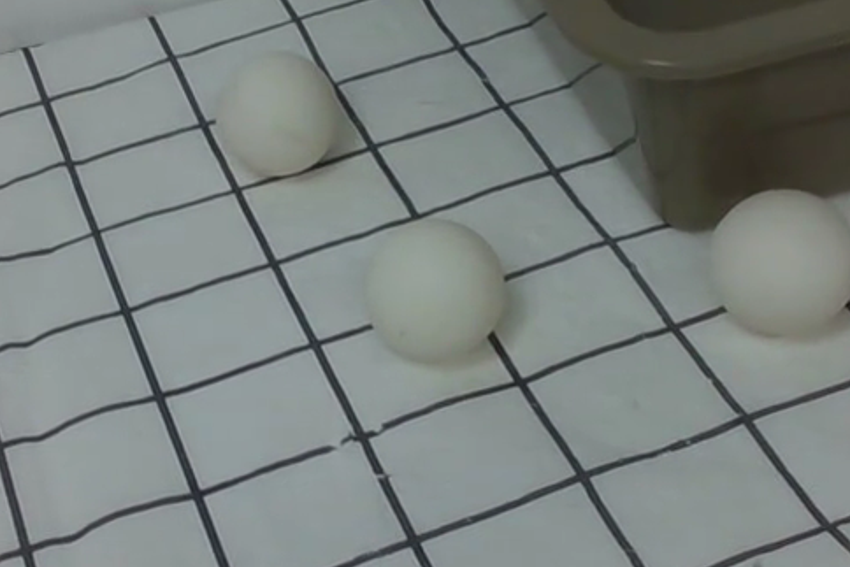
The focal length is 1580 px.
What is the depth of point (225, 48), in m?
0.576
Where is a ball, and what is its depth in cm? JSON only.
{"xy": [785, 253], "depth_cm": 43.2}
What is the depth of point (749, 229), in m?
0.439
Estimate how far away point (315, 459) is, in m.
0.435
